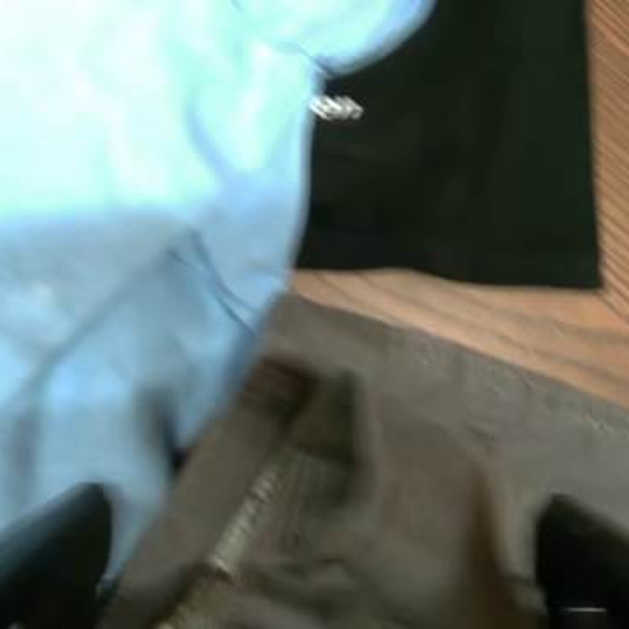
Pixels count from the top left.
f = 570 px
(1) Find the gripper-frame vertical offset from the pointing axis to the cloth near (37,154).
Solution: Shift 4.4 centimeters up.
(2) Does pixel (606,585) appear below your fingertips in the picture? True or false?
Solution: True.
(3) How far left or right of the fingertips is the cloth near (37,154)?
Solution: Maybe 7.9 centimeters to the left.
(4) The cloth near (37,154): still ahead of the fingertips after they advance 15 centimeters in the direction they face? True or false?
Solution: false
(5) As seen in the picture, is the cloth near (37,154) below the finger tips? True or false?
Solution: False.
